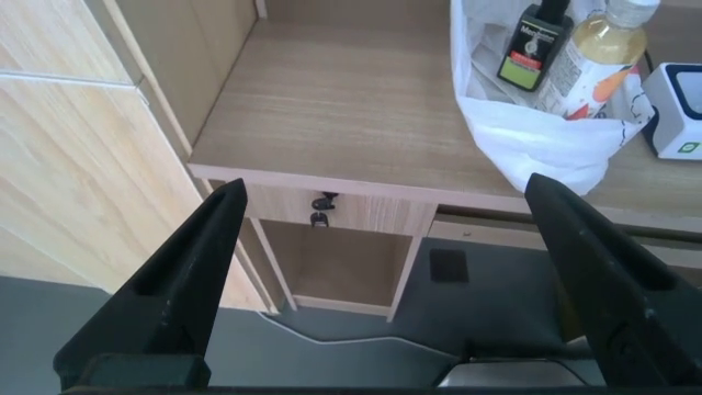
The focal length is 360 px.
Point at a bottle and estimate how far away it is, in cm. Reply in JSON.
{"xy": [596, 60], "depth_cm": 37.4}
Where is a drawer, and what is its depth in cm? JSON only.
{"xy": [364, 213], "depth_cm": 51.7}
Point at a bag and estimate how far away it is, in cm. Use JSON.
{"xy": [530, 142], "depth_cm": 38.6}
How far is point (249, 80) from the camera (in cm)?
52.9
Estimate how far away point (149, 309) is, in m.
0.078
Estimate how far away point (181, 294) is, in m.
0.085
